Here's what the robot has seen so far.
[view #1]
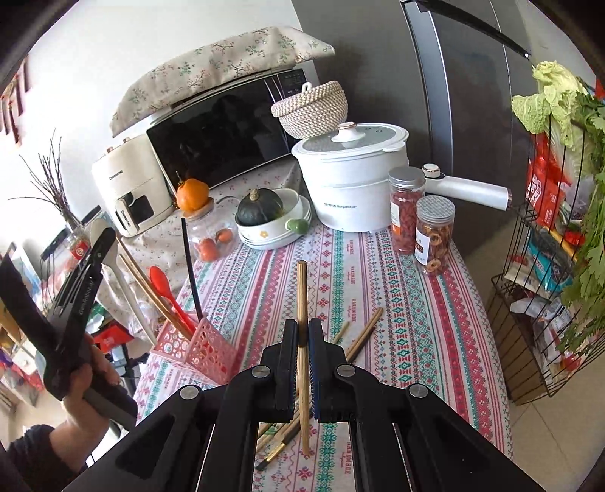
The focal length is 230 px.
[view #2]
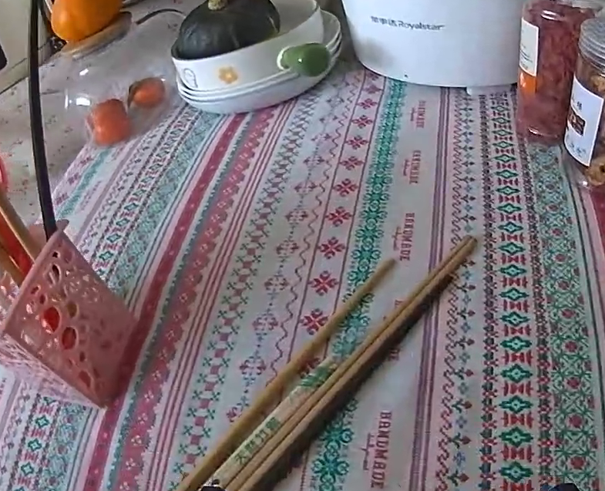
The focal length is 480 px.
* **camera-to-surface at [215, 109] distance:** 17.7 in.
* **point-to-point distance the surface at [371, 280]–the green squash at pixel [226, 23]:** 11.4 in.
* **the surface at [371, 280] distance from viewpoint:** 11.2 in.
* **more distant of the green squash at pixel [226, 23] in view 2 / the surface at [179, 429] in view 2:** The green squash at pixel [226, 23] in view 2.
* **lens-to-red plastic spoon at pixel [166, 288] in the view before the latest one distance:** 11.2 in.
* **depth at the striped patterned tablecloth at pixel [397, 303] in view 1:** 13.0 in.
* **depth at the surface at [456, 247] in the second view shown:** 11.2 in.
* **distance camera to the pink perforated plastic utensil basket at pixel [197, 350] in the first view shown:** 10.1 in.
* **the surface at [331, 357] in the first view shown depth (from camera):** 3.5 in.
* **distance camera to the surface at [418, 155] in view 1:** 20.3 in.
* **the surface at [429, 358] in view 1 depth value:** 10.0 in.
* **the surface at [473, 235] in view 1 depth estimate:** 24.4 in.
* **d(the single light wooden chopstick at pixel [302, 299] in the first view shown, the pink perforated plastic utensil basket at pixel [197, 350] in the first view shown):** 8.0 in.
